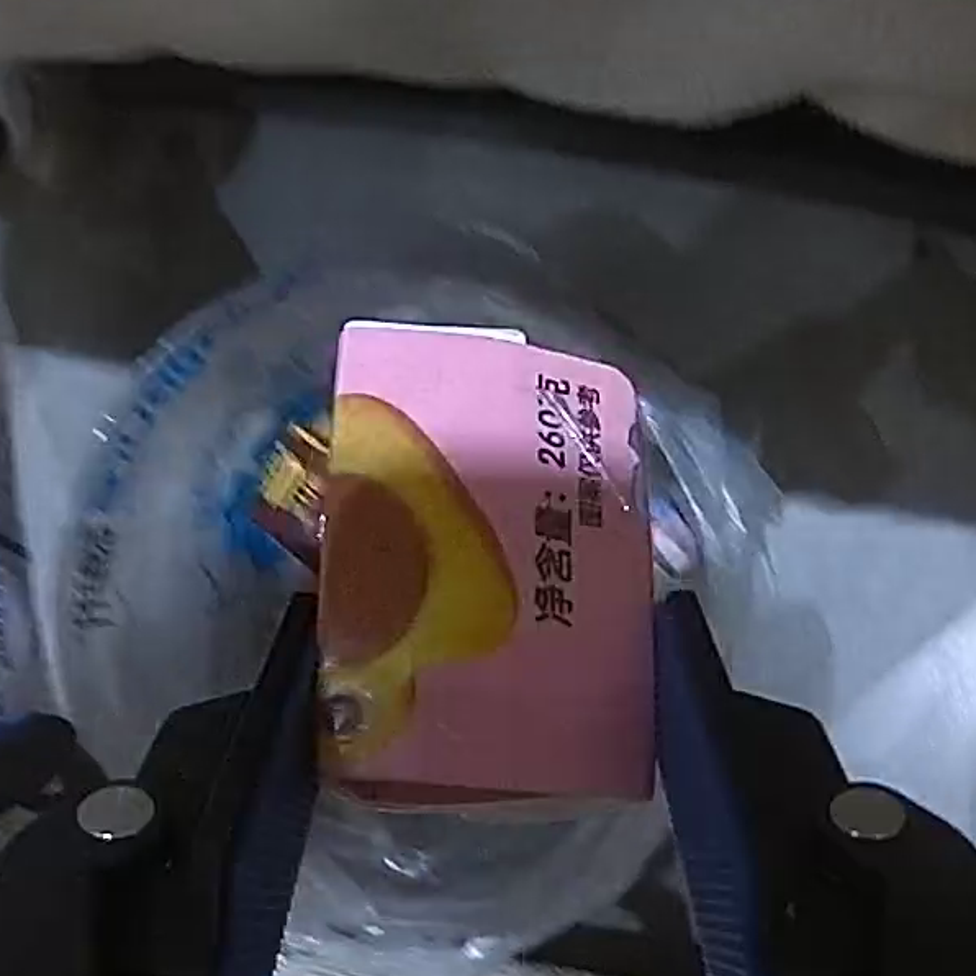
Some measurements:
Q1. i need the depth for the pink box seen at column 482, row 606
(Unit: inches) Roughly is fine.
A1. Depth: 4 inches.

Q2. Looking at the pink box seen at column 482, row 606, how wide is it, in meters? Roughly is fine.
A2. Somewhere near 0.04 meters.

